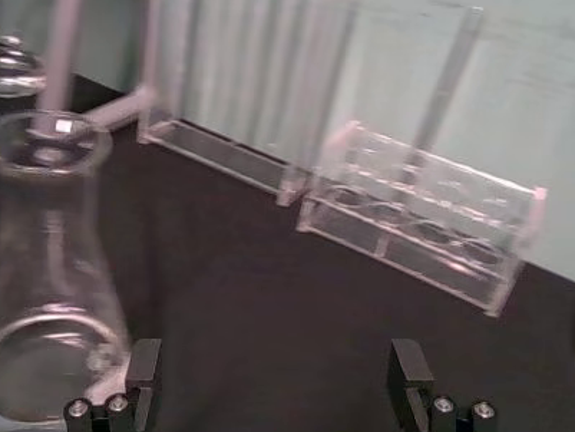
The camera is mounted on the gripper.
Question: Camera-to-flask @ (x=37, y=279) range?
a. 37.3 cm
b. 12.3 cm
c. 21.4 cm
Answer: c

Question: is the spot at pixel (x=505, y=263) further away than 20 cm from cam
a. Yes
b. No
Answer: a

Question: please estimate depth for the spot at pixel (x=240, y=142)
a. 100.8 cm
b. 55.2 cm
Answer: b

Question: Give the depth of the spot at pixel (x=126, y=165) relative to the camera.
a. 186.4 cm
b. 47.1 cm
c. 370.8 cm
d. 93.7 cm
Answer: b

